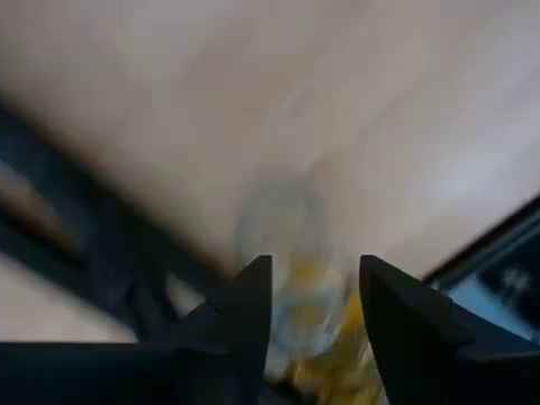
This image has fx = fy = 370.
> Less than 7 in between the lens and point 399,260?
Nope
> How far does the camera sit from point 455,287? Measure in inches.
11.7 in
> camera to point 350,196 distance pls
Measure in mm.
248 mm
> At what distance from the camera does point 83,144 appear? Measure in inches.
8.3 in
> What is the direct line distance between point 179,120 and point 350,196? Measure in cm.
12.1 cm
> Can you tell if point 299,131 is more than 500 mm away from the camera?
Nope
